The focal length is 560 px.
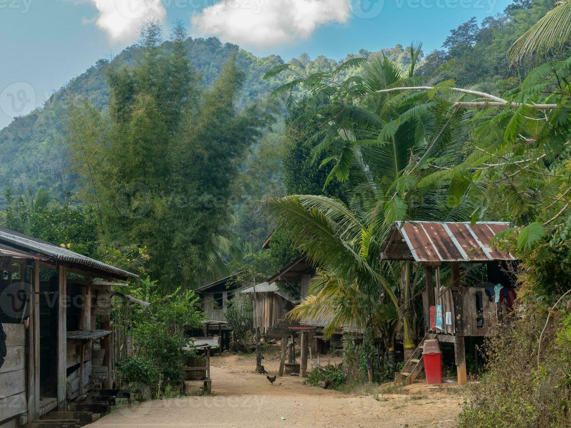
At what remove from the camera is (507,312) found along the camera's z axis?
10.7 metres

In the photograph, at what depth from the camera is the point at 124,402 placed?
435 inches

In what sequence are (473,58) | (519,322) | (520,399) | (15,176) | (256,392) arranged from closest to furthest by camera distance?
1. (520,399)
2. (519,322)
3. (256,392)
4. (473,58)
5. (15,176)

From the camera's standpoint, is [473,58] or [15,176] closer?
[473,58]

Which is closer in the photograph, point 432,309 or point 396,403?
point 396,403

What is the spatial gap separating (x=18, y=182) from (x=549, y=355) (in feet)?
139

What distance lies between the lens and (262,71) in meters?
63.7

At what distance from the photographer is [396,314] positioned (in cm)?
1349

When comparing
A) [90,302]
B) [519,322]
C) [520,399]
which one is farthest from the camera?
[90,302]

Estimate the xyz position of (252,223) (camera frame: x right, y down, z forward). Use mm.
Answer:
(-2300, 689, 39511)

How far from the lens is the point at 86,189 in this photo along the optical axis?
17550mm

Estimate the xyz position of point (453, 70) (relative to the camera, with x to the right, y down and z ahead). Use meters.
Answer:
(8.64, -7.39, 29.09)

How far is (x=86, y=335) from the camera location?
9538 mm

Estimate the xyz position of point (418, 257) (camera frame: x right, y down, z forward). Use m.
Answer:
(2.39, 0.78, 10.17)

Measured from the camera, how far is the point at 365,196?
14.4m

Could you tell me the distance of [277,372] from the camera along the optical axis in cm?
2023

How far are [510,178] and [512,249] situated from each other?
7.12ft

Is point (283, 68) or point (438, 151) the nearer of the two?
point (283, 68)

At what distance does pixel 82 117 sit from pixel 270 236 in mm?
9427

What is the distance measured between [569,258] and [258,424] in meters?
4.95

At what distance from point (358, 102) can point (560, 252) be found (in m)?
3.01

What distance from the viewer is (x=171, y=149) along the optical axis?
17934 mm

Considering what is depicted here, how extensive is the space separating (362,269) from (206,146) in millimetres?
7576
